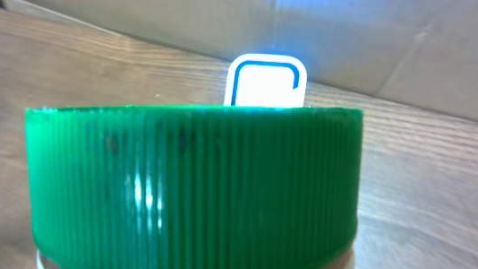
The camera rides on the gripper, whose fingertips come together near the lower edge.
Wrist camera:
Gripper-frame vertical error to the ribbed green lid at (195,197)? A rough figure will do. 4 centimetres up
